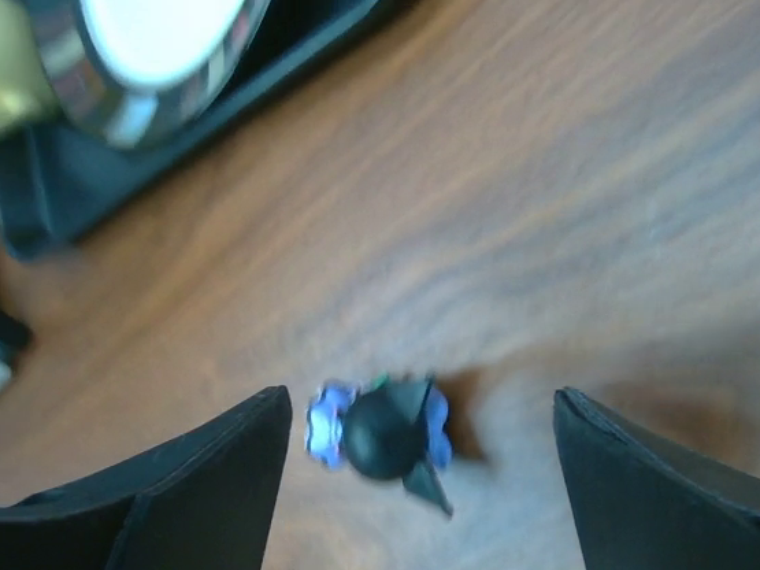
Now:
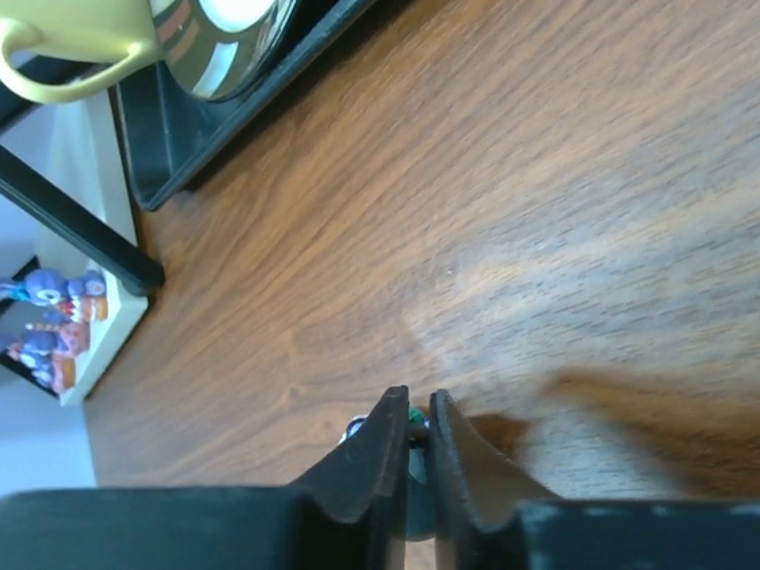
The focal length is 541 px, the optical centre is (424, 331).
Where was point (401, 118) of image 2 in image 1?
[330, 155]
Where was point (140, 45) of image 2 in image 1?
[23, 105]
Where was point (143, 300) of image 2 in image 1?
[4, 368]
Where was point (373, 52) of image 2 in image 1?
[298, 105]
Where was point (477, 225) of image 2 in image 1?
[406, 231]
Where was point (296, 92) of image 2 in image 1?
[215, 141]
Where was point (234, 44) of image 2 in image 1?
[153, 99]
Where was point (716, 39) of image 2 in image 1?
[570, 90]
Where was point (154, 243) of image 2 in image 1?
[18, 303]
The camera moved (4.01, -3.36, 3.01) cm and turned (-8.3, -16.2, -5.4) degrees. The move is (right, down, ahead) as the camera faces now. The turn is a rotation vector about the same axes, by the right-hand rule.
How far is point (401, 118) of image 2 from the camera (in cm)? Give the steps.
Match in image 1: (330, 155)
Lens distortion: small
With the camera's turn undone = (330, 155) rotated by (8.3, 16.2, 5.4) degrees = (505, 63)
Shift in x = 505 - 401 = 104 px
Pixels from centre = 505 - 424 = 81 px
Depth = (focal length × move right - pixels from centre × move ahead) / shift = (541 × 4.01 - 81 × 3.01) / 104 = (2169.41 - 243.81) / 104 = 1925.6 / 104 = 18.5 cm
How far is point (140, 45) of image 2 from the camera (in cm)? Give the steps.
Match in image 1: (23, 105)
Lens distortion: small
With the camera's turn undone = (23, 105) rotated by (8.3, 16.2, 5.4) degrees = (228, 20)
Shift in x = 228 - 140 = 88 px
Pixels from centre = 228 - 424 = -196 px
Depth = (focal length × move right - pixels from centre × move ahead) / shift = (541 × 4.01 - (-196) × 3.01) / 88 = (2169.41 - (-589.96)) / 88 = 2759.37 / 88 = 31.4 cm
